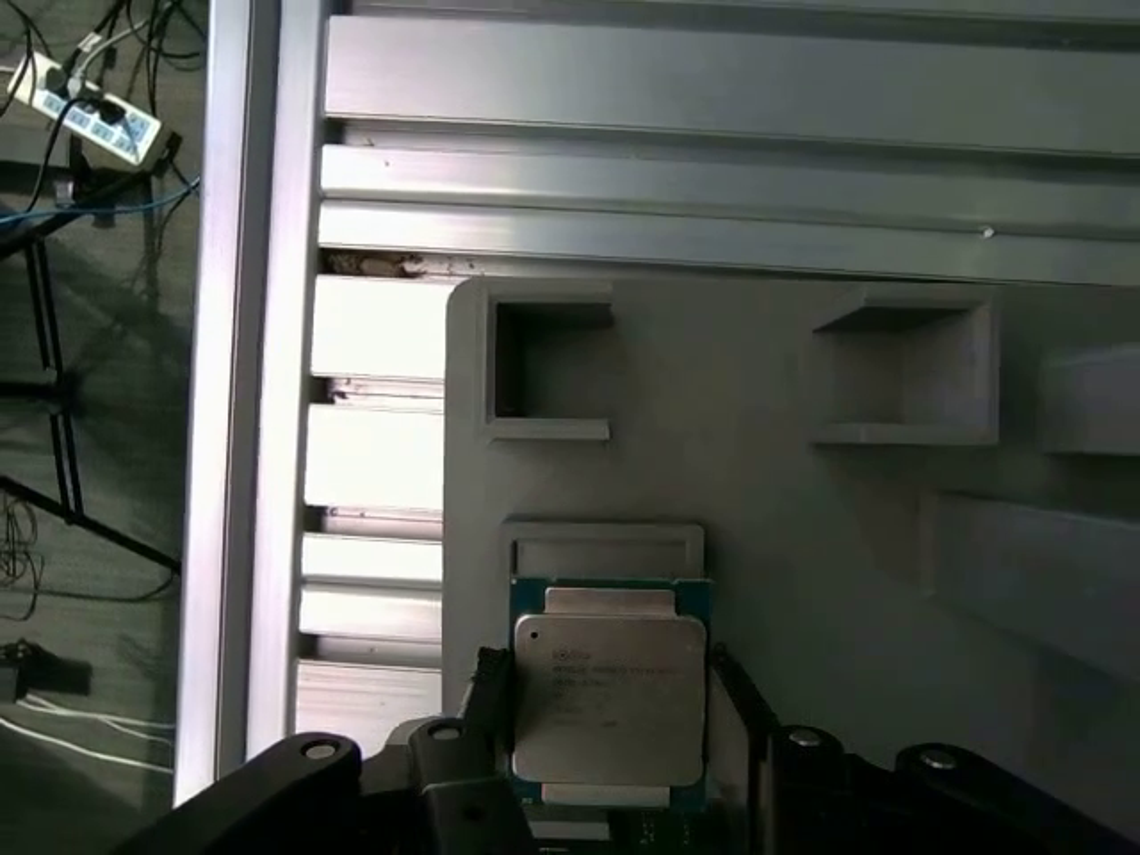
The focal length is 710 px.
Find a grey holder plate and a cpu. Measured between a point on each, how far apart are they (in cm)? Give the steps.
Grey holder plate: pixel (804, 519), depth ≈ 20.7 cm
Cpu: pixel (613, 697), depth ≈ 15.3 cm
Offset in the image plane ≈ 6.8 cm
Depth offset = 20.7 − 15.3 = 5.4 cm
Distance = √(offset in the image plane² + depth offset²) = √(6.8² + 5.4²) = 8.7 cm
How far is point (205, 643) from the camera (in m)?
0.216
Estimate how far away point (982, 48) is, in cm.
21.0
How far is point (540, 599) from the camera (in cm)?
15.9
